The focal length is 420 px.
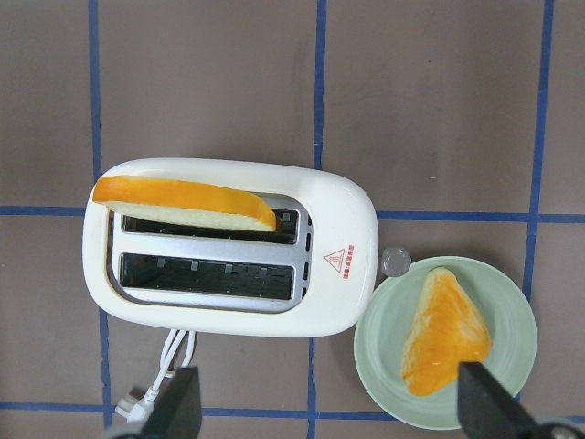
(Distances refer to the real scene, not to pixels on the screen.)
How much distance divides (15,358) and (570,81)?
705 millimetres

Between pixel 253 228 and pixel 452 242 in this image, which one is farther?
pixel 452 242

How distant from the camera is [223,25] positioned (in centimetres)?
44.8

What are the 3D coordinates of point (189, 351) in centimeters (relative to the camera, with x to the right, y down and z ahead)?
(-12.5, 15.6, 48.7)

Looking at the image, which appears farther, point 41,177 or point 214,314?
point 41,177

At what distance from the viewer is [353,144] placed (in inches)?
18.16

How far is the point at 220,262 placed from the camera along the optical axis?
0.325 meters

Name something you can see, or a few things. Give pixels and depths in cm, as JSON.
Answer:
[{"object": "toaster", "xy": [228, 247], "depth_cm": 31.3}]

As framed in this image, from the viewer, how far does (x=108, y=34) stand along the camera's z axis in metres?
0.452

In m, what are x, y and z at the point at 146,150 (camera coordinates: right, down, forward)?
(-0.167, -0.073, 0.466)

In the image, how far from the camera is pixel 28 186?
47.5 centimetres

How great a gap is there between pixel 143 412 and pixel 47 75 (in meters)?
0.388

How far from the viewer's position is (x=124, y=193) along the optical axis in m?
0.232

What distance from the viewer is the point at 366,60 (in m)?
0.450

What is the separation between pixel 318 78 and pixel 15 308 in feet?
1.445

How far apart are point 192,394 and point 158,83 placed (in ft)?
1.304

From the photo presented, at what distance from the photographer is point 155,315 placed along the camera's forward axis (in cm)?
31.3

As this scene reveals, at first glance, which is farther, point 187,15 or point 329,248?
point 187,15
